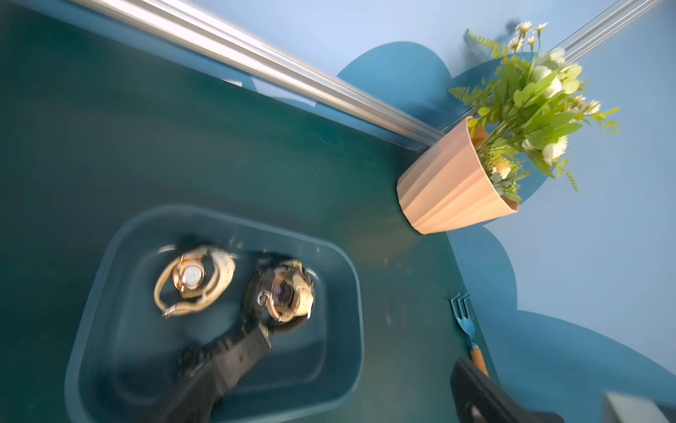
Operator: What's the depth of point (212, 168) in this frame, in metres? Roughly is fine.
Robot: 0.29
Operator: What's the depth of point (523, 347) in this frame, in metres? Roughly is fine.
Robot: 0.57
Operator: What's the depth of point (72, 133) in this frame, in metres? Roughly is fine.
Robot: 0.22
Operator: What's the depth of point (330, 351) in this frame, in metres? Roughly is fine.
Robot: 0.30
